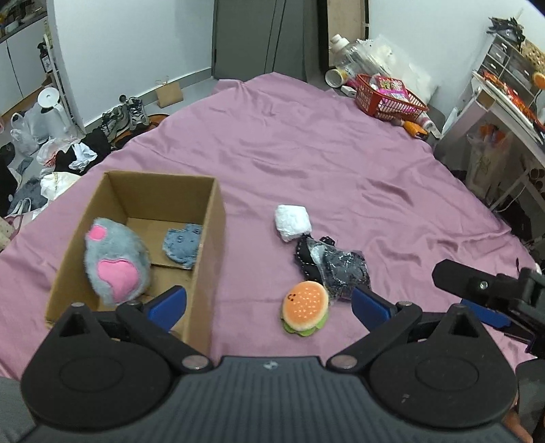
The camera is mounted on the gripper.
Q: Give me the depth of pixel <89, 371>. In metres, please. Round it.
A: 0.05 m
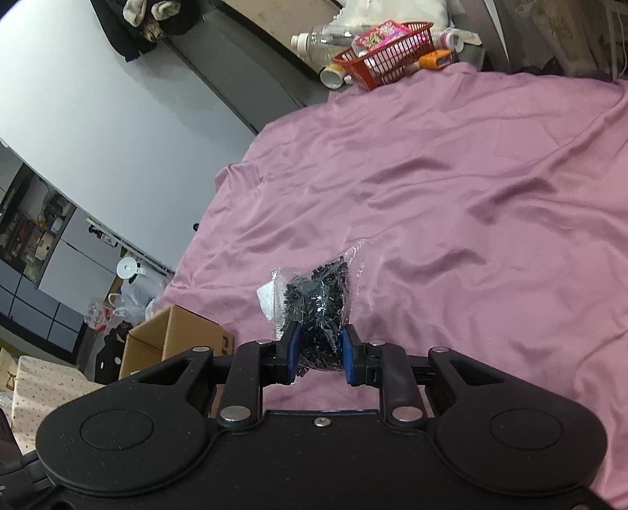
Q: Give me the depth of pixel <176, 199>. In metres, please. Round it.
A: 1.33 m
